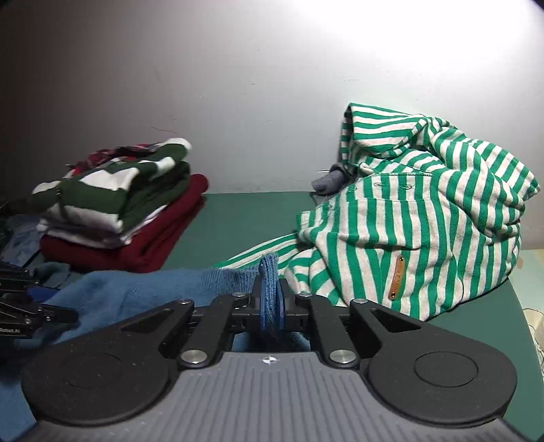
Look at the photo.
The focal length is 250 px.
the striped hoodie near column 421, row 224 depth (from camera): 22 centimeters.
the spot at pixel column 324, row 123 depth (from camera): 35 centimeters.
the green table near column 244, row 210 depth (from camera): 38 centimeters.
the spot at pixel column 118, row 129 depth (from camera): 41 centimeters.
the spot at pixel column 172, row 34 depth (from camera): 30 centimeters.
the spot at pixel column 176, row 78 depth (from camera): 35 centimeters.
